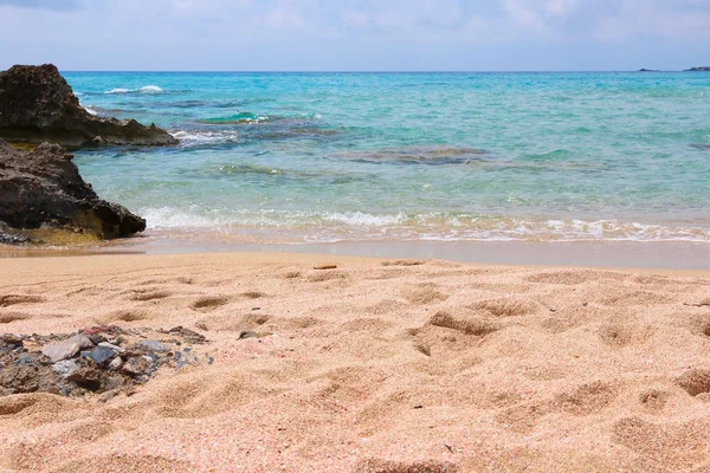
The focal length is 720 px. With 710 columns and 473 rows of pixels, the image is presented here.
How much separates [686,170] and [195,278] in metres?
9.56

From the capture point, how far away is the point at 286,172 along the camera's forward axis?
12.5 m

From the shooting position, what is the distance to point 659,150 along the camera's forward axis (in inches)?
576

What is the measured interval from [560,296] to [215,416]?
2.51 metres

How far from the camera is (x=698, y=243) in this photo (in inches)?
295

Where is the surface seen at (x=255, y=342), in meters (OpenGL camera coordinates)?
(-0.52, -0.56, -3.77)

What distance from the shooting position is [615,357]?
3.48 metres

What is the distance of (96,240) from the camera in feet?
25.2

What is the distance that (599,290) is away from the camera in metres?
4.64

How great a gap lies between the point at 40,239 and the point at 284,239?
8.25 ft

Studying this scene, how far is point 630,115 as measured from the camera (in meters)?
22.0

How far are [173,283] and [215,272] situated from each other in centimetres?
55

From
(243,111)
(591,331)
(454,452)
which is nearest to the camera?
(454,452)

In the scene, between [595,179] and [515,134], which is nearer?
[595,179]

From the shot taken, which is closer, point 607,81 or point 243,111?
point 243,111

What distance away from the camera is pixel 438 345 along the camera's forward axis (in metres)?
3.78

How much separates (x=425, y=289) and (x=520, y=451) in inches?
88.5

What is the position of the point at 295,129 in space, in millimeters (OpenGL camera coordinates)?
(-1659, 2973, -19953)

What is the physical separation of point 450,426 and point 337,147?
1360cm

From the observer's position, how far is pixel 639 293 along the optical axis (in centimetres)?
455

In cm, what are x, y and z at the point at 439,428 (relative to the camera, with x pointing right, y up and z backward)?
(32, -73, -273)

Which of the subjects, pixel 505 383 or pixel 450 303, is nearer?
pixel 505 383

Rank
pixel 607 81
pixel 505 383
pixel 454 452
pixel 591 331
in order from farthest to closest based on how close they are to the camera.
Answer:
pixel 607 81, pixel 591 331, pixel 505 383, pixel 454 452
